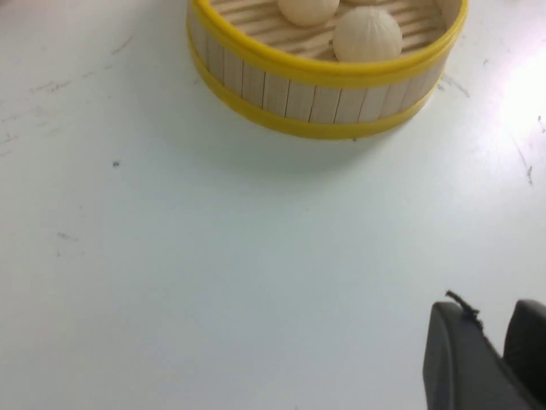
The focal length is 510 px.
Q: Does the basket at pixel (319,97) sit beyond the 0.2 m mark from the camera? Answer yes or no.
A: yes
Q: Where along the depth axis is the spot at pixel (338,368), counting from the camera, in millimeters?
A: roughly 298 mm
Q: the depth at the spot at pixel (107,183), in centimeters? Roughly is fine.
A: roughly 35 cm
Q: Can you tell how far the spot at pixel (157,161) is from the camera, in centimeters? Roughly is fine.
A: roughly 37 cm
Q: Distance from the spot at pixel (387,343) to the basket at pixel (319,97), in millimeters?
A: roughly 173 mm
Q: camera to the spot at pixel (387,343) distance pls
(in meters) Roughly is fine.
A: roughly 0.31 m
